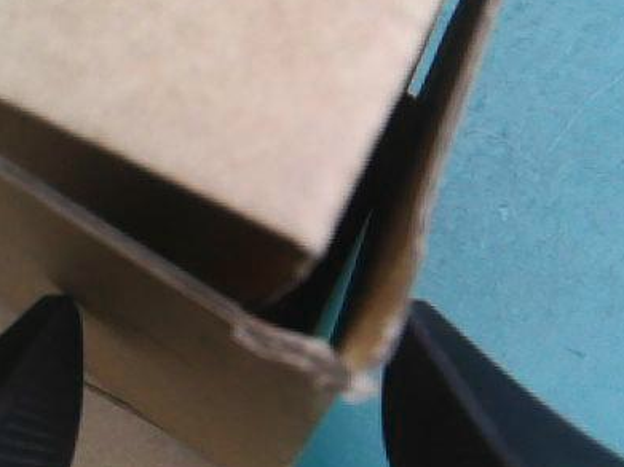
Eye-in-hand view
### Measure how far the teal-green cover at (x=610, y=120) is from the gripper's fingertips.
7.8in

